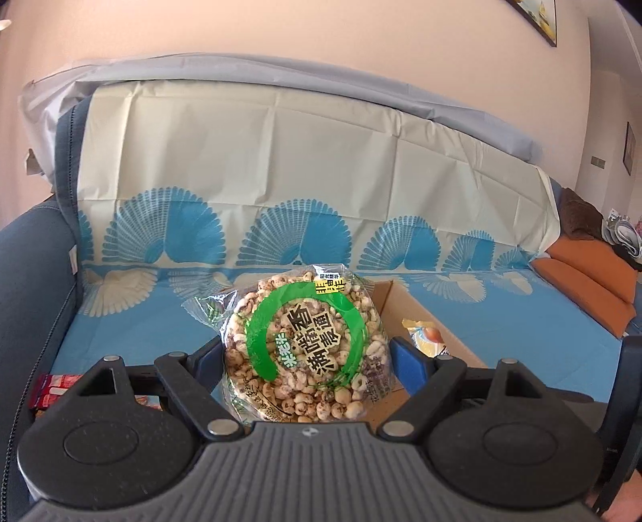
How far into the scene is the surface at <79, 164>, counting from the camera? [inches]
17.2

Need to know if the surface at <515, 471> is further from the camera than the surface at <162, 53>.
No.

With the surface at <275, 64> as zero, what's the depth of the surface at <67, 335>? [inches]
-9.2

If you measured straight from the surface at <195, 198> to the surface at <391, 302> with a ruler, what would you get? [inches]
16.7

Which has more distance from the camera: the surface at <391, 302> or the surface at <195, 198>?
surface at <195, 198>

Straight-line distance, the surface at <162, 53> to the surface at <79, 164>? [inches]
13.8

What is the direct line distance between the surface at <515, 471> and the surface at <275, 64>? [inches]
31.5

